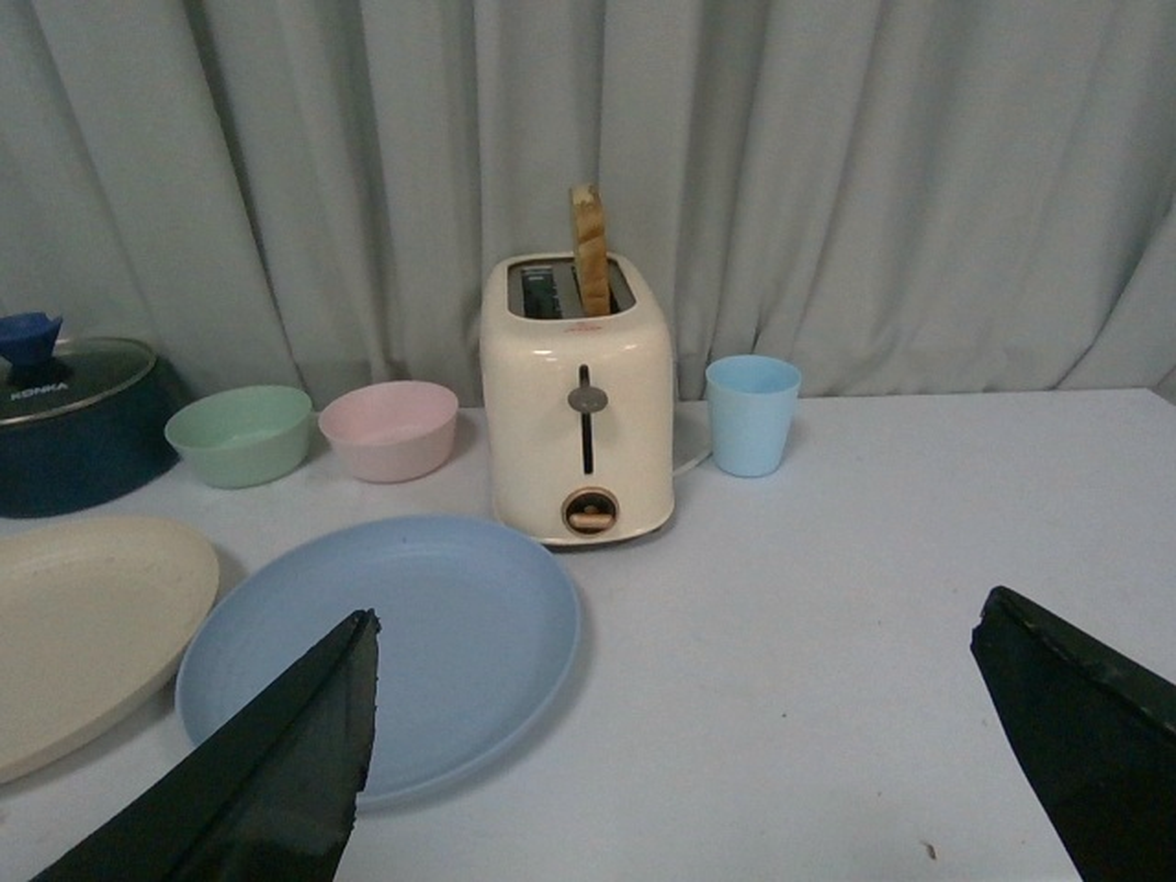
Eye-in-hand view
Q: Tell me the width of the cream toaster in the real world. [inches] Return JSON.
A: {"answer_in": 5.0}
